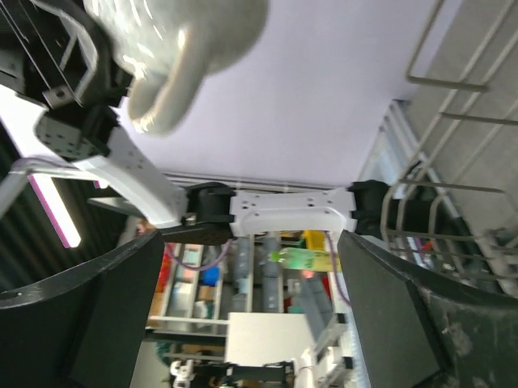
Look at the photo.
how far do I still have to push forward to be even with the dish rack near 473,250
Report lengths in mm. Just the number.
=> 140
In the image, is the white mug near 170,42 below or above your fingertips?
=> above
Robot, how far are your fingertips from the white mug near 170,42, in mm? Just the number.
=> 103
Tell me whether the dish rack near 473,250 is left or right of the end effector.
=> right
